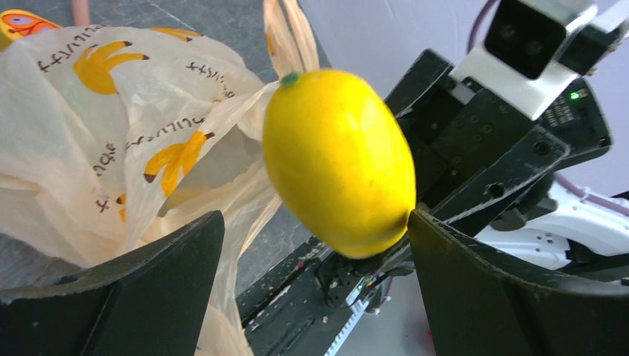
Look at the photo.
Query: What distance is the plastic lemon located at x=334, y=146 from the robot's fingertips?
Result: 5.1 cm.
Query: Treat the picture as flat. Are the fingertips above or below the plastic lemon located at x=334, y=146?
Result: Below.
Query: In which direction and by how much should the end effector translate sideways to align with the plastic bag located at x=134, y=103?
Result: 14.2 cm left.
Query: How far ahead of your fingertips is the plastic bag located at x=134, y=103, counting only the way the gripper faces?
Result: 12.4 cm.
